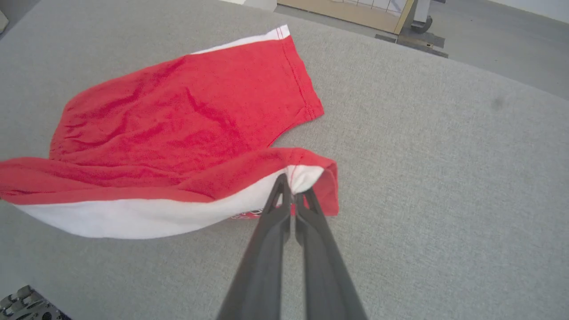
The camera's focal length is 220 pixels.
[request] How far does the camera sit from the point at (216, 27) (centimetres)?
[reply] 33.6
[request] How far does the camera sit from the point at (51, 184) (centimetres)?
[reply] 18.6
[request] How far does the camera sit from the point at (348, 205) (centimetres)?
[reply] 22.9
